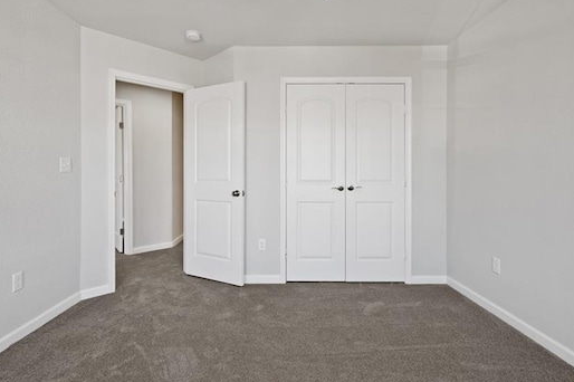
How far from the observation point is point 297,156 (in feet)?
9.63

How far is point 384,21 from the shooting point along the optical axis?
2380 mm

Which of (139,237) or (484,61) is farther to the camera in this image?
(139,237)

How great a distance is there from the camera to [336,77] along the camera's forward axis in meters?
2.87

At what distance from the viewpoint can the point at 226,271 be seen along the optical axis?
2.88 m

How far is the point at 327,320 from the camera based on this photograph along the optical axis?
2.22m

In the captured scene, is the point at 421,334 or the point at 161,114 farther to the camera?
the point at 161,114

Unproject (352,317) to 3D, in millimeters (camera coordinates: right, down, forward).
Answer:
(490, 957, 2261)

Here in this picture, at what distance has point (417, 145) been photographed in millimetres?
2915

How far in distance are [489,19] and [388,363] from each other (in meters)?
2.66

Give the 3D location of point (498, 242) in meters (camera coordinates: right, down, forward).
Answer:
(1.64, 0.40, 2.33)

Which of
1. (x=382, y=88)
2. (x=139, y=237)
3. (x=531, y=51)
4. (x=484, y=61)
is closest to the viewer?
(x=531, y=51)

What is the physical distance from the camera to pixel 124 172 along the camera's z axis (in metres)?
3.70

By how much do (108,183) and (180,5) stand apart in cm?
164

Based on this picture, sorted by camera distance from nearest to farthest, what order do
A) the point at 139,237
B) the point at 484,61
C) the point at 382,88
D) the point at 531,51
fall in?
the point at 531,51 < the point at 484,61 < the point at 382,88 < the point at 139,237

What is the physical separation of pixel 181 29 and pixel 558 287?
334cm

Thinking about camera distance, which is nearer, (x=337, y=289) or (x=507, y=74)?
(x=507, y=74)

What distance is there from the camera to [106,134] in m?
2.52

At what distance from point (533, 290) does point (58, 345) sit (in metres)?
3.14

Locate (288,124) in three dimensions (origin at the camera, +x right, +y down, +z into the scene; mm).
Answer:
(9, -684, 2913)

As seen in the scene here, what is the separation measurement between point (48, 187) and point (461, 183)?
346 centimetres

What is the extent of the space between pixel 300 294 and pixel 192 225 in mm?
1310

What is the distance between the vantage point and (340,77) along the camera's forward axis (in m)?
2.87
